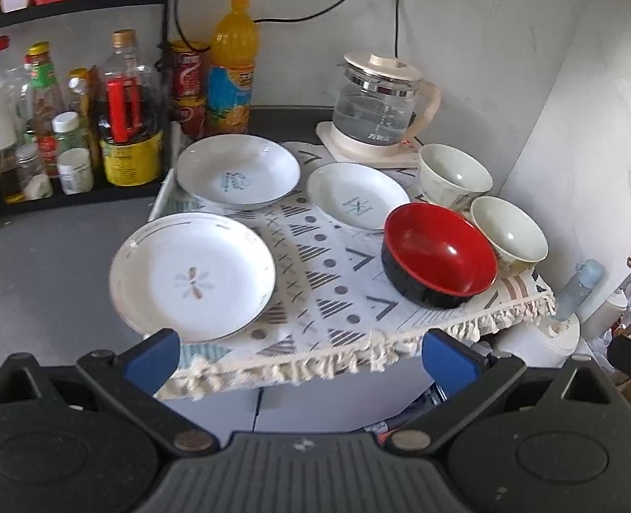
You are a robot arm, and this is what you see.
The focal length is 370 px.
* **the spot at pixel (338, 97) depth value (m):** 0.657
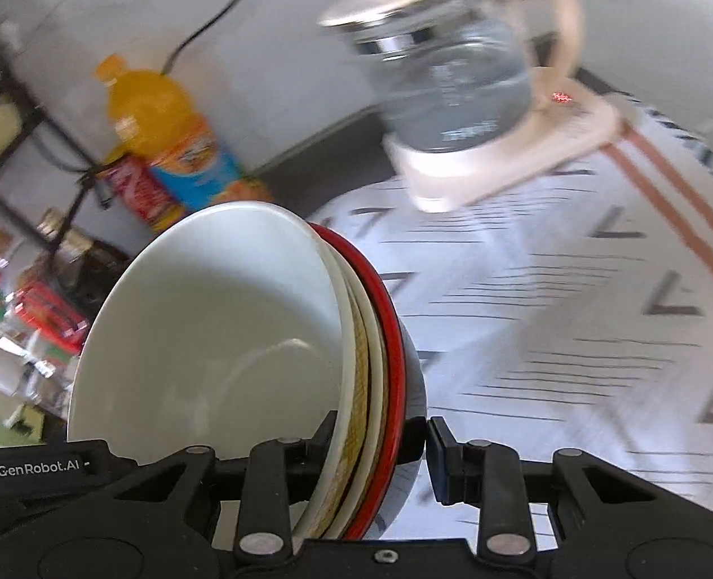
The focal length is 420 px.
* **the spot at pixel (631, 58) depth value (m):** 0.438
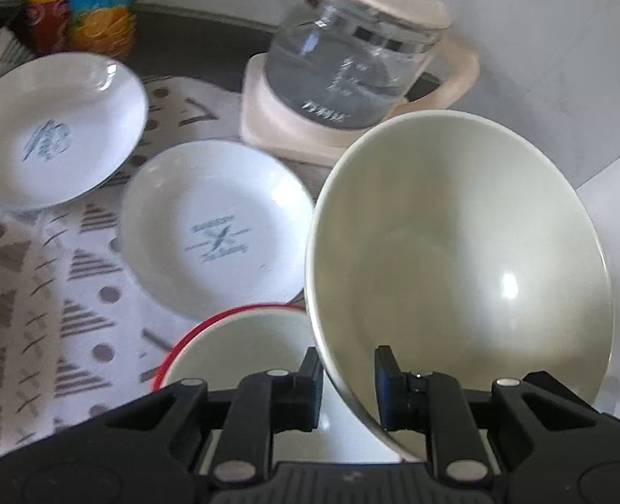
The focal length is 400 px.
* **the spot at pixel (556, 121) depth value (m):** 0.611
